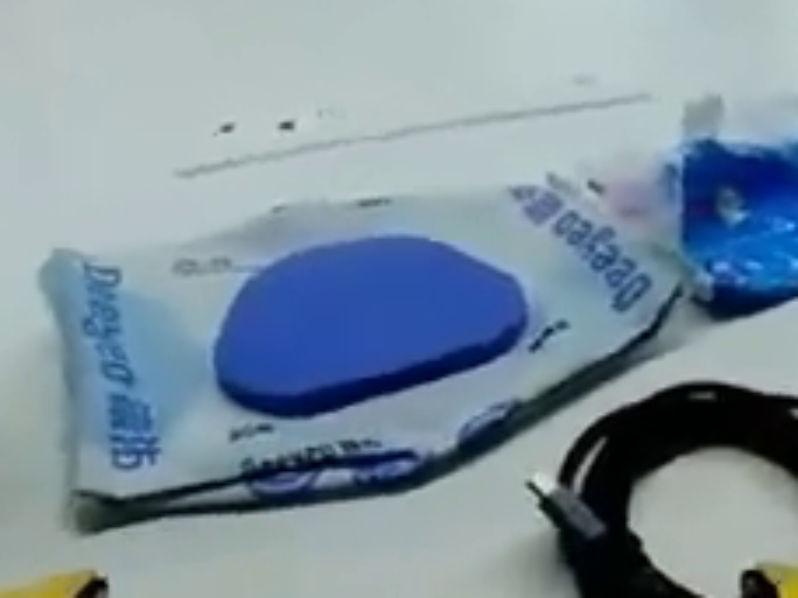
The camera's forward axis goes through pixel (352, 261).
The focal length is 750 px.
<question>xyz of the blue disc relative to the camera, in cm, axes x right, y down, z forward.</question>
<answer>(-1.6, 1.6, 25.1)</answer>
